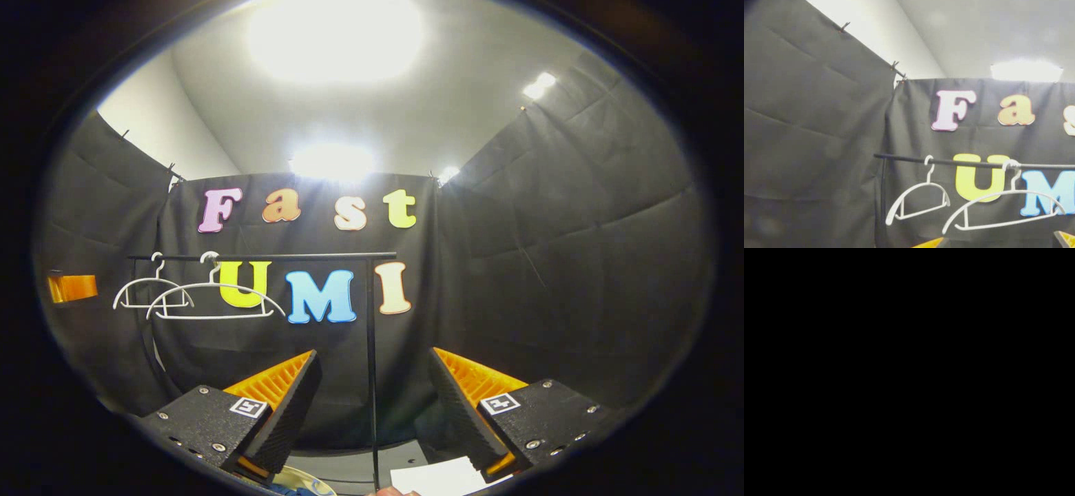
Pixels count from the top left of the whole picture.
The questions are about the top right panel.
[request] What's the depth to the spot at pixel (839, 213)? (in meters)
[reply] I'd say 1.07 m.
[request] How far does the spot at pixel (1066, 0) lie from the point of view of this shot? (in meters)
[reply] 1.23 m, roughly.
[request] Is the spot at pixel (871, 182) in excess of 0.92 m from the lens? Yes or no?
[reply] Yes.
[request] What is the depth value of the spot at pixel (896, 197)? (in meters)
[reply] 1.25 m.
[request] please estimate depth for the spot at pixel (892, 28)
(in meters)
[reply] Close to 2.40 m.
